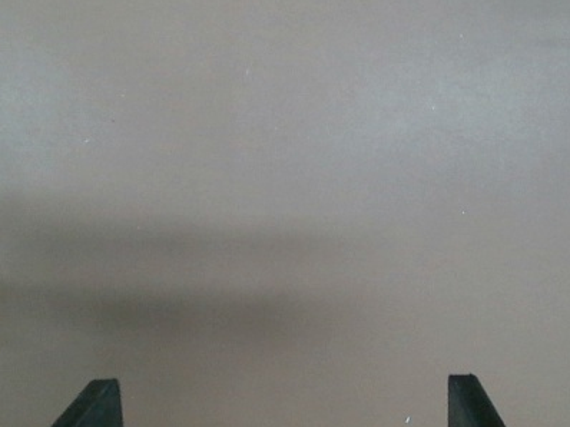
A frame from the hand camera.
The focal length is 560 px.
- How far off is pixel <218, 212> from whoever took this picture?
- about 59.4 centimeters
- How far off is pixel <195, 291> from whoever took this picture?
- about 60.6 centimeters
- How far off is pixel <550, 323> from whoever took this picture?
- about 56.0 centimeters
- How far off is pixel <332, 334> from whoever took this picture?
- about 59.1 centimeters
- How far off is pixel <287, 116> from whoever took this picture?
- about 57.5 centimeters
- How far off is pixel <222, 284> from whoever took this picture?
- about 60.1 centimeters
